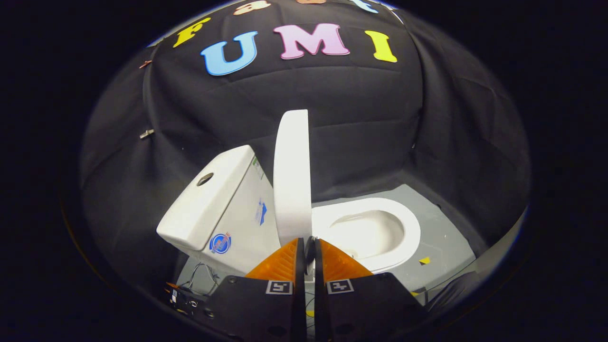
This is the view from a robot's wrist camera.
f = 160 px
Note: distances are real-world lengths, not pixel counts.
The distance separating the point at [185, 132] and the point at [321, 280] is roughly 1.03 metres.
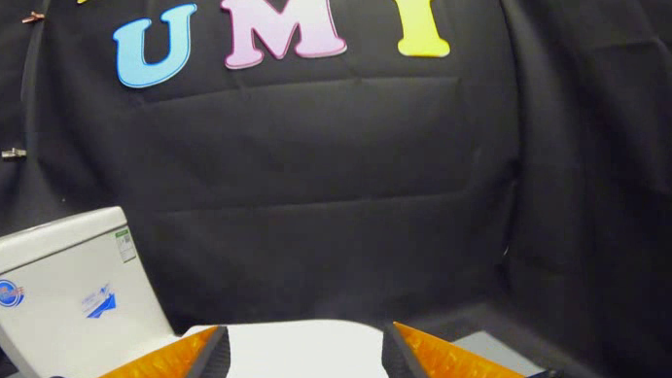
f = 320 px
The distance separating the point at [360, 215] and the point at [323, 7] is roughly 0.74 metres.
